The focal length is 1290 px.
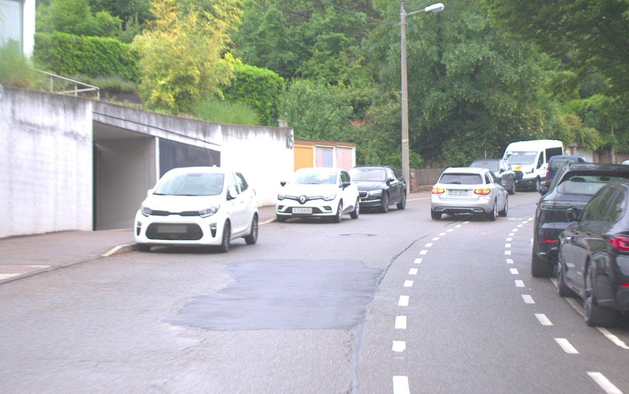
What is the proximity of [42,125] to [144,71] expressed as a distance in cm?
2223

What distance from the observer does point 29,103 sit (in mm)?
24046

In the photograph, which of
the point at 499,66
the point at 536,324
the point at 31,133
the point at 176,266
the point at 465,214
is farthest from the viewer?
the point at 499,66

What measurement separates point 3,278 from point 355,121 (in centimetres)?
5754

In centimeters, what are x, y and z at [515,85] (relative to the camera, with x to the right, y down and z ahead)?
(1099, -603, 7058)

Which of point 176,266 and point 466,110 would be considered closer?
point 176,266

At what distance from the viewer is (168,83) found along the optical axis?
4123 centimetres

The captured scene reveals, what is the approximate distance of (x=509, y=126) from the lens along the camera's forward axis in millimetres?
71732

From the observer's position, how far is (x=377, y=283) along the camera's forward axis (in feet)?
56.7

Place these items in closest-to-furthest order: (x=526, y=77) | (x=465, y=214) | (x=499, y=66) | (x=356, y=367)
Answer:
1. (x=356, y=367)
2. (x=465, y=214)
3. (x=526, y=77)
4. (x=499, y=66)

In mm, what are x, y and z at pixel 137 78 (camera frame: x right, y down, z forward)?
(-6379, -4223, 46300)

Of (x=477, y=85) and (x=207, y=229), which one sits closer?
(x=207, y=229)

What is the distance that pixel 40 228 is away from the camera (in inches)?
971

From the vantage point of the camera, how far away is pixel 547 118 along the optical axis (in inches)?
2900

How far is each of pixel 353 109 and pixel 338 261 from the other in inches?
1801

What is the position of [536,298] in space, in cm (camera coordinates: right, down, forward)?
(278, 126, 1618)

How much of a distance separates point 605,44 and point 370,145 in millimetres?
48063

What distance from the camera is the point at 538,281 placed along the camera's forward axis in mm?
18306

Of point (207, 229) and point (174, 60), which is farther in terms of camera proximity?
point (174, 60)

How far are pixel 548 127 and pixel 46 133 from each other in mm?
51104

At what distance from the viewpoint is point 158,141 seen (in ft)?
109

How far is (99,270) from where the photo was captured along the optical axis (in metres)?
19.0

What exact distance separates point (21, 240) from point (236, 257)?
443 centimetres
